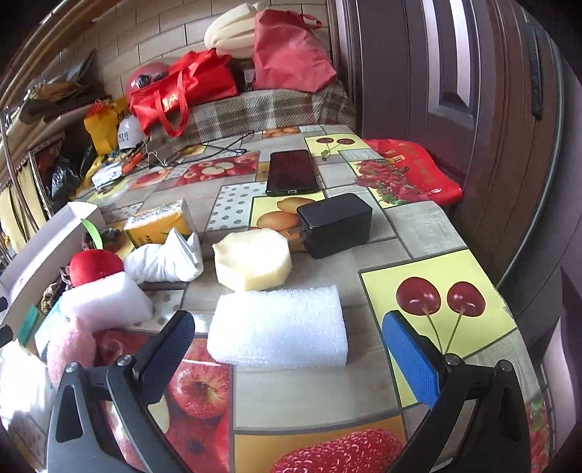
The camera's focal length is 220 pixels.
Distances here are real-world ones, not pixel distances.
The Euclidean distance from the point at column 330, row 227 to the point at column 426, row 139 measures 612 mm.
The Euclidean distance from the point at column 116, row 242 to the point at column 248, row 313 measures 264 mm.
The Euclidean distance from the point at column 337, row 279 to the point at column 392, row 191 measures 164 mm.
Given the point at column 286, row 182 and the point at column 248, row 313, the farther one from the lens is the point at column 286, row 182.
